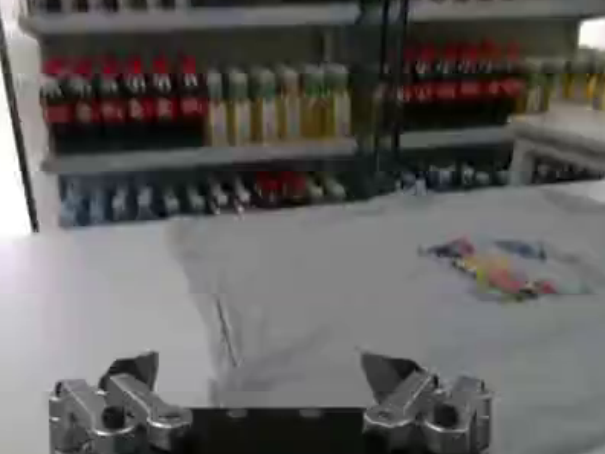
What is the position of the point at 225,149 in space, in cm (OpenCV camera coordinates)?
(-22.1, -21.9, 140.8)

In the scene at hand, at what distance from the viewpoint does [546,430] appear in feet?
1.084

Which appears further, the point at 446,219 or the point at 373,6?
the point at 373,6

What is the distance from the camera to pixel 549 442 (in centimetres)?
32.1

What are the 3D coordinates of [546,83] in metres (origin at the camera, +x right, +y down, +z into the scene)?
(0.741, -0.443, 1.678)

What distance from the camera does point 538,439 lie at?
0.323m

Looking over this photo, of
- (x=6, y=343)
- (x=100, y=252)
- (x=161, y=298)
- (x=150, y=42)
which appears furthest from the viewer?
(x=150, y=42)

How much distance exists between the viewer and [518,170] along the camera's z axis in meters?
1.515

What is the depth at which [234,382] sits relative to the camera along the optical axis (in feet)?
1.183

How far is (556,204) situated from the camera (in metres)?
0.763

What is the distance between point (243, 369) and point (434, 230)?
1.200ft

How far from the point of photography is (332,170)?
5.674 ft

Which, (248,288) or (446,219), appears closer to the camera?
(248,288)

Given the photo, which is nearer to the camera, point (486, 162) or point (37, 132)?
point (37, 132)

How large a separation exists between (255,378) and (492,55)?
153.6 cm

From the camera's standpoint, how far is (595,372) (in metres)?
0.390

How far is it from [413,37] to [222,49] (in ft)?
2.125

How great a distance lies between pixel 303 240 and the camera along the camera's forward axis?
2.038 ft

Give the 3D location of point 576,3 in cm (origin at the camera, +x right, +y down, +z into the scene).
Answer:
(79.7, -65.7, 161.8)

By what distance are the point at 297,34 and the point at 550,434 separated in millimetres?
1613

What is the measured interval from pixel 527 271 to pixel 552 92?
1.342 metres

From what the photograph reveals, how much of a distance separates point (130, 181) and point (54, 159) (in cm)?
29.1

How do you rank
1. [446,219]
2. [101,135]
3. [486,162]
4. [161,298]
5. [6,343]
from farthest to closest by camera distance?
[486,162], [101,135], [446,219], [161,298], [6,343]
